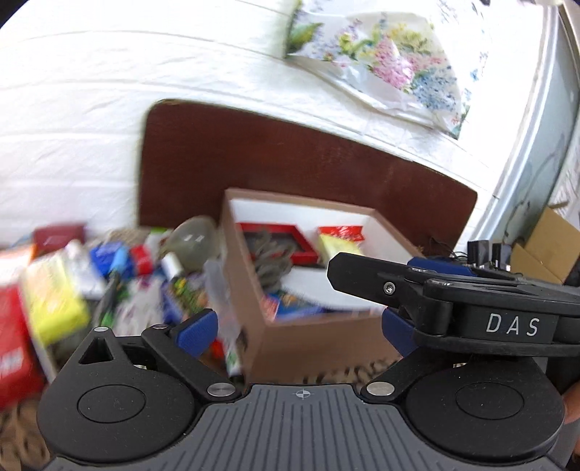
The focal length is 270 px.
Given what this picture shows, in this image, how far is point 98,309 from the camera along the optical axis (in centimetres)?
22.1

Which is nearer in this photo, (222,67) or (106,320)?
(106,320)

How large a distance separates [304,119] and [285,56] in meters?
0.112

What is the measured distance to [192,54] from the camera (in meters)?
0.282

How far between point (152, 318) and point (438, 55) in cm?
56.5

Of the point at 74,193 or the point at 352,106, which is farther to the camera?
the point at 352,106

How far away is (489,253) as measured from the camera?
1.797ft

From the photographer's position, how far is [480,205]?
0.791 metres

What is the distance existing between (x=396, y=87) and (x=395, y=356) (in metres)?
0.437

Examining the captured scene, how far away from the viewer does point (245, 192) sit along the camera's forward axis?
16.17 inches

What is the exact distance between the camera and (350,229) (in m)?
0.528

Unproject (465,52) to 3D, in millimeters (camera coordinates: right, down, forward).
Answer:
(346, -406, 377)

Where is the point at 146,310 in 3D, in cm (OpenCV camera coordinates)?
(-16.4, 6.8, 24.9)

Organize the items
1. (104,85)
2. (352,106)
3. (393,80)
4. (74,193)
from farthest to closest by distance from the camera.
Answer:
1. (352,106)
2. (393,80)
3. (74,193)
4. (104,85)

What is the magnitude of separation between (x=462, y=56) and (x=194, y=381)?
646 millimetres

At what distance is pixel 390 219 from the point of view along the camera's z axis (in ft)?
1.901

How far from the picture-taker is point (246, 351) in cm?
26.3

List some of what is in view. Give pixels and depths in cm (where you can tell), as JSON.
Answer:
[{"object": "cardboard carton", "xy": [543, 250]}, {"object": "dark brown board", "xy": [290, 159], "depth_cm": 41.7}]
